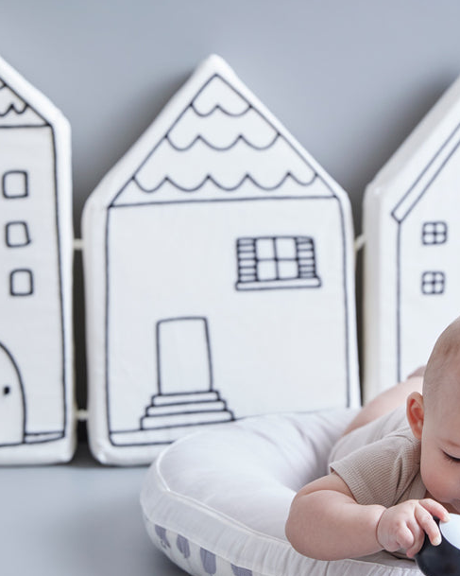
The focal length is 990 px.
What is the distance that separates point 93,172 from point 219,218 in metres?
0.22

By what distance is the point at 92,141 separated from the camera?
1598 mm

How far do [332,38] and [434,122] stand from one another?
21 cm

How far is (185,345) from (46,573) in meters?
0.47

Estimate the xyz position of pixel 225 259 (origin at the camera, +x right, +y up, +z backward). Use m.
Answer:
(-0.01, 0.04, -1.55)

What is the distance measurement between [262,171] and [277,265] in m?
0.15

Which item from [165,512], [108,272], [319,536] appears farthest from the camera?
[108,272]

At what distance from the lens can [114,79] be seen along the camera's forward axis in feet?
5.20

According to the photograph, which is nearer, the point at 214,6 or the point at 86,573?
the point at 86,573

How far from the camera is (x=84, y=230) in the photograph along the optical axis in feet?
5.05

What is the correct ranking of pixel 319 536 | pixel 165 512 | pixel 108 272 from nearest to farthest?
pixel 319 536 < pixel 165 512 < pixel 108 272

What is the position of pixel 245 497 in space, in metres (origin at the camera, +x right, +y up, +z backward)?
(0.02, -0.24, -1.10)

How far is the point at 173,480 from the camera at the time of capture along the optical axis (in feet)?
3.92

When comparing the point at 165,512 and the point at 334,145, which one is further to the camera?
the point at 334,145

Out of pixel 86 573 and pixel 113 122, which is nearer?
pixel 86 573

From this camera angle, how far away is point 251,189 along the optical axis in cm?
155

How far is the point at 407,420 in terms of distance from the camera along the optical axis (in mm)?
1062

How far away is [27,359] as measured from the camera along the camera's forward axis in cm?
155

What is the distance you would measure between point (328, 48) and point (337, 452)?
2.26ft

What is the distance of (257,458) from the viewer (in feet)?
4.18

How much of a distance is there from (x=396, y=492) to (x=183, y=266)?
0.67 metres

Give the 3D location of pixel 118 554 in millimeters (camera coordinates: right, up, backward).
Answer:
(-138, -330, -1221)

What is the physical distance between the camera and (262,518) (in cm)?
105
